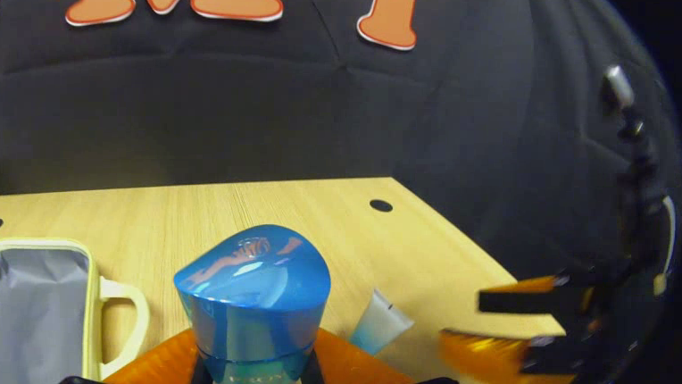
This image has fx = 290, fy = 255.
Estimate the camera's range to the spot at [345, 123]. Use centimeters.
63.5
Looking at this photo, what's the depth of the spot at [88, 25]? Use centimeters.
25.6
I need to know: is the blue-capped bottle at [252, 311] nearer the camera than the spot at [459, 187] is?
Yes
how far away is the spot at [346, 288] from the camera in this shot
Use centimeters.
40.4
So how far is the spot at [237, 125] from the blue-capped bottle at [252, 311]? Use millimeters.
521
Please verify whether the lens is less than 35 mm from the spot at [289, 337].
No
